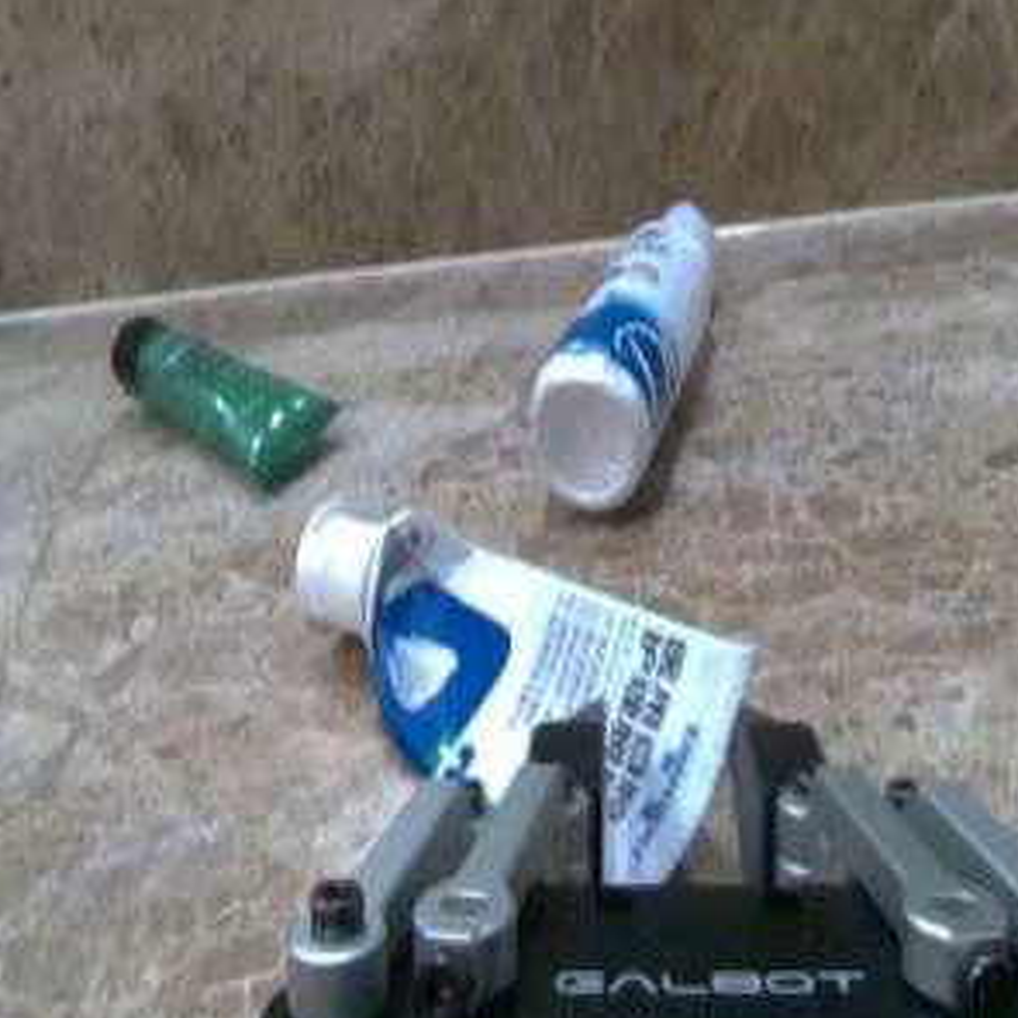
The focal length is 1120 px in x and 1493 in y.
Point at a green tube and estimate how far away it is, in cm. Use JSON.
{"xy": [263, 422], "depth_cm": 38.8}
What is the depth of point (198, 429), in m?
0.406
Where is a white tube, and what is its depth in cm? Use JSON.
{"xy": [609, 391], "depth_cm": 33.2}
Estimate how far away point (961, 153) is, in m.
0.480
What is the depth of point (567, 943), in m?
0.139
